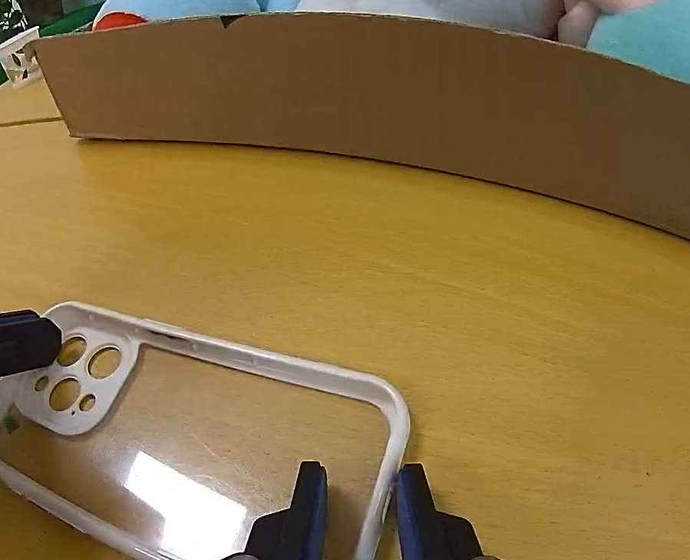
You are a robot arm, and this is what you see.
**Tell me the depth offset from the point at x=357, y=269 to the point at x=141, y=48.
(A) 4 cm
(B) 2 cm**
A

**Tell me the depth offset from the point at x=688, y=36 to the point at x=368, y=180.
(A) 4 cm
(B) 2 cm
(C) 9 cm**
C

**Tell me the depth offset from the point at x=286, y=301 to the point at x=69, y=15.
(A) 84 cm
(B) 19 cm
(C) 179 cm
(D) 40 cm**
A

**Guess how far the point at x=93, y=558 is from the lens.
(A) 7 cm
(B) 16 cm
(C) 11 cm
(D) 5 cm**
C

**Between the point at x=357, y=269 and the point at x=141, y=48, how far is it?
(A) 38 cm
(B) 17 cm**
B

